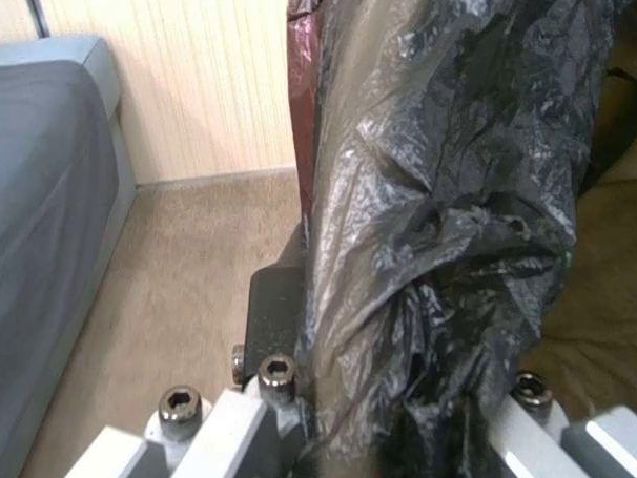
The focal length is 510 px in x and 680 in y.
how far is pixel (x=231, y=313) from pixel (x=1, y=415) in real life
39.7 cm
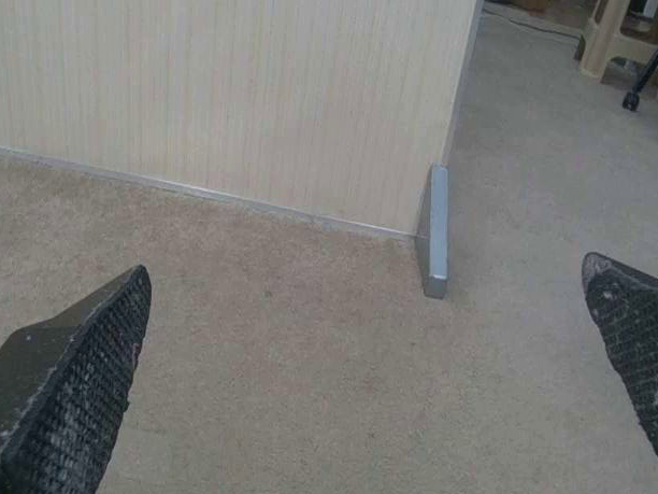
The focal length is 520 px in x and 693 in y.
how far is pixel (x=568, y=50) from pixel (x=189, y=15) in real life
222.0 cm
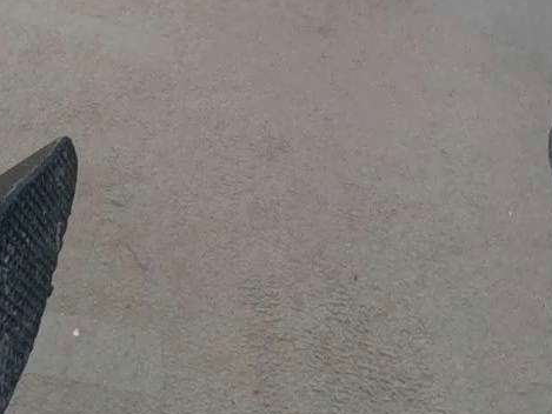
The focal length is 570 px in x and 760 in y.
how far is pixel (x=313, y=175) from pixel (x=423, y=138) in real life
18.6 cm
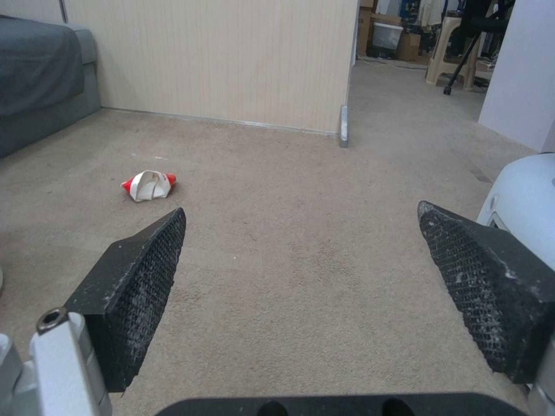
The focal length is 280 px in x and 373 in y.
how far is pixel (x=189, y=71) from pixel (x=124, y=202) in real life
73.8 cm
